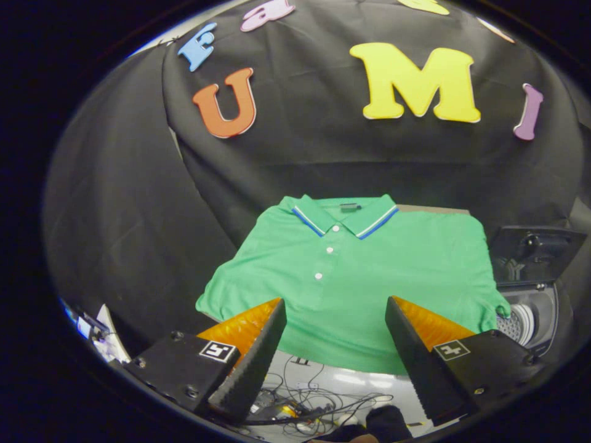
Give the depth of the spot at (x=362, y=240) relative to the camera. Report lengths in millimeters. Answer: Approximately 260 mm.
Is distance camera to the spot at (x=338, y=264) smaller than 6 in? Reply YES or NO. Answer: NO.
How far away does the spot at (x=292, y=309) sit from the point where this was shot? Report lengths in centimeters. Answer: Approximately 19.8 cm.
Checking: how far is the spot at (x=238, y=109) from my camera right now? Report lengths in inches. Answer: Approximately 23.2 in.
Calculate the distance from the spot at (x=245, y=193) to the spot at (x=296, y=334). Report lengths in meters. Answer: Approximately 0.813 m.
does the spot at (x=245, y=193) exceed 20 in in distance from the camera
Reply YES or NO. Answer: YES.
